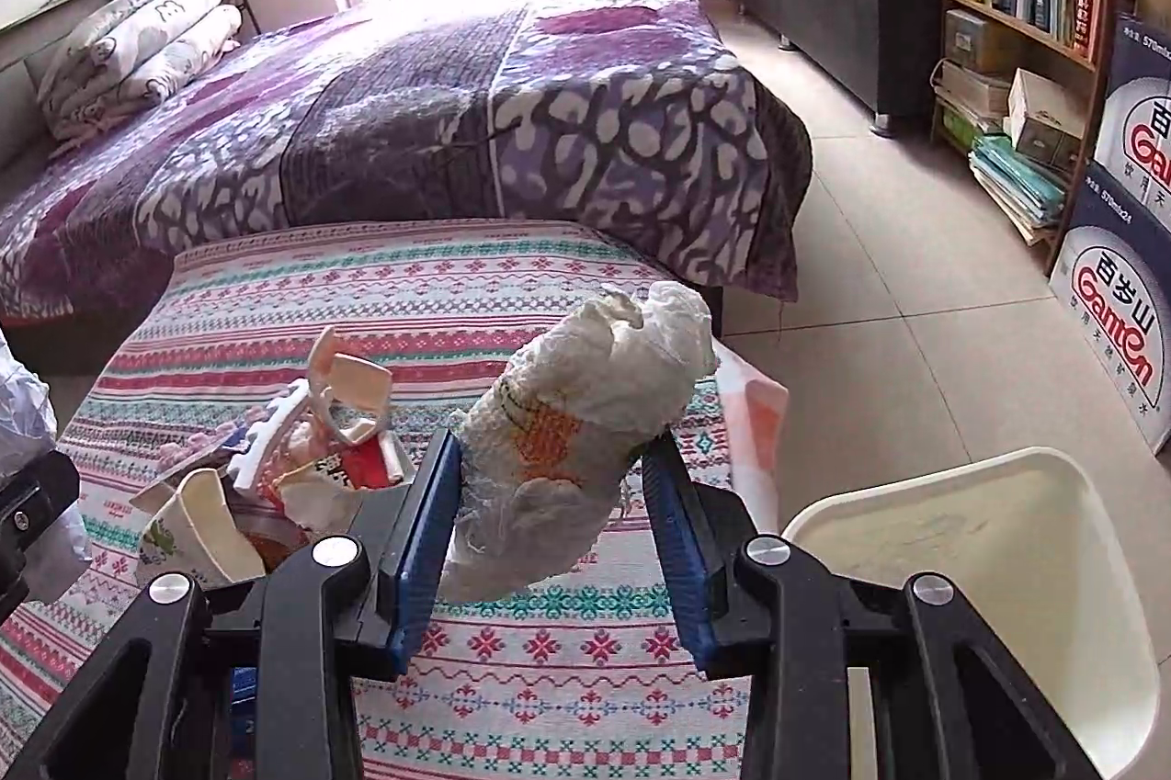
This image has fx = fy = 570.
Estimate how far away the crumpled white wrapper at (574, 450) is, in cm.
11.7
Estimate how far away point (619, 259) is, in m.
0.482
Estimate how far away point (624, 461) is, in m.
0.110
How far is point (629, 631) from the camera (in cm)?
23.5
